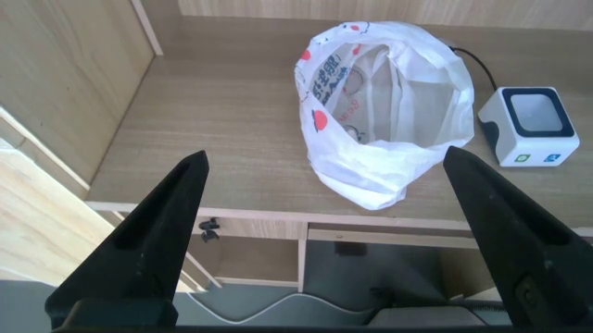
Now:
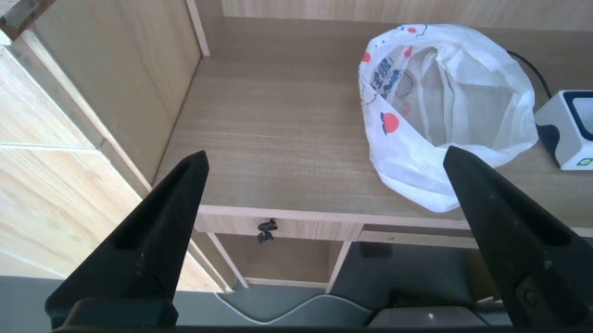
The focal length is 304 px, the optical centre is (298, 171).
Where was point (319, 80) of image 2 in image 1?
[269, 79]
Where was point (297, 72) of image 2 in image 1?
[249, 71]
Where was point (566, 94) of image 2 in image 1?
[505, 91]
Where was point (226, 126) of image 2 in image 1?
[171, 125]
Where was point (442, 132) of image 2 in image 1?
[387, 130]
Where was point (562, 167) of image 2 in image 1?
[501, 164]
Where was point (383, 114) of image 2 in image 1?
[314, 111]
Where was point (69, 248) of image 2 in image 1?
[25, 249]
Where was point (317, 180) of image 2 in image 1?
[255, 179]
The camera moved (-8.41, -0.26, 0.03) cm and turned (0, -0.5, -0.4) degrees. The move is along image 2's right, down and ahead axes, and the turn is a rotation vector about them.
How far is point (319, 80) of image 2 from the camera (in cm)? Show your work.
In image 1: (269, 79)
Lens distortion: small
Without the rotation = (269, 79) rotated by (0, 0.5, 0.4) degrees = (272, 79)
Disparity in x = 272 - 319 = -47 px
Pixels from centre = 272 - 298 = -26 px
Depth = (focal length × move right - pixels from centre × move ahead) / disparity = (304 × (-8.41) - (-26) × 0.03) / (-47) = (-2556.64 - (-0.78)) / (-47) = -2555.86 / (-47) = 54.4 cm
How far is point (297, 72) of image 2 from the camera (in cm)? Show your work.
In image 1: (249, 71)
Lens distortion: small
Without the rotation = (249, 71) rotated by (0, 0.5, 0.4) degrees = (252, 71)
Disparity in x = 252 - 297 = -45 px
Pixels from centre = 252 - 298 = -46 px
Depth = (focal length × move right - pixels from centre × move ahead) / disparity = (304 × (-8.41) - (-46) × 0.03) / (-45) = (-2556.64 - (-1.38)) / (-45) = -2555.26 / (-45) = 56.8 cm
